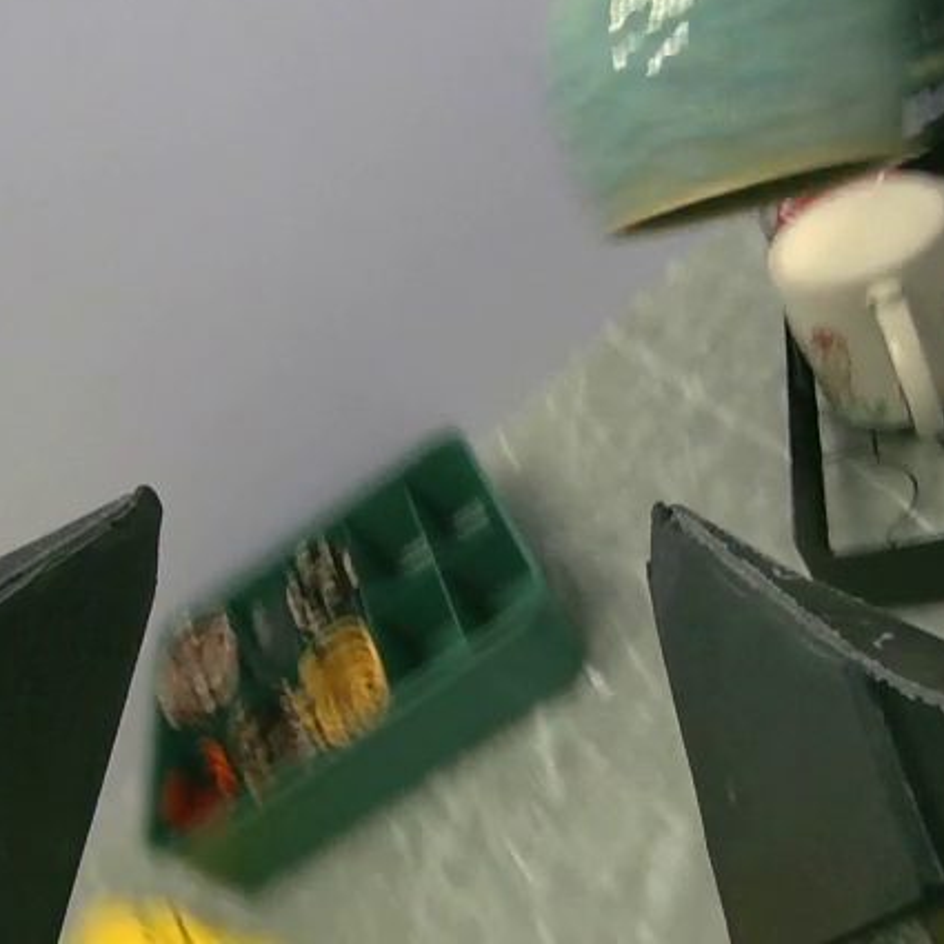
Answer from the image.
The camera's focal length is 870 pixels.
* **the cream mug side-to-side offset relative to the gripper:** Right: 240 millimeters.
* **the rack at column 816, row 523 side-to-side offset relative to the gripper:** Right: 213 millimeters.
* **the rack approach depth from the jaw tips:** 180 millimeters.
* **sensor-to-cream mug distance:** 458 millimeters.
